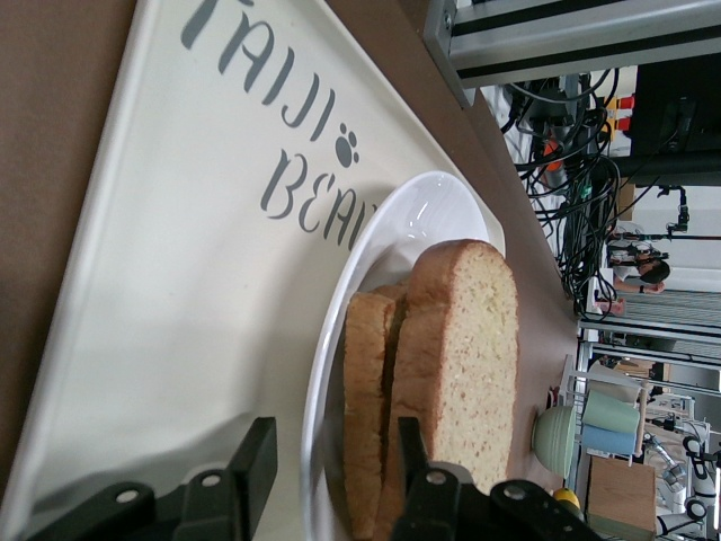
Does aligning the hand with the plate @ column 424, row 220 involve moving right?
yes
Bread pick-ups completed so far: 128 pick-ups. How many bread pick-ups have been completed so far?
128 pick-ups have been completed so far.
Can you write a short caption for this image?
A gripper reaches toward sliced bread on a table in a busy workspace.
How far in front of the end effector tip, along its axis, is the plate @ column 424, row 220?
81 mm
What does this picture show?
A sideways view of a black gripper near slices of bread in a white dish, beside a cream surface with grey lettering, with cables and workshop equipment in the background.
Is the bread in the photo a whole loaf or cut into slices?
The bread is cut into slices.
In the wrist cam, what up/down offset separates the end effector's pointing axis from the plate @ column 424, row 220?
up by 85 mm
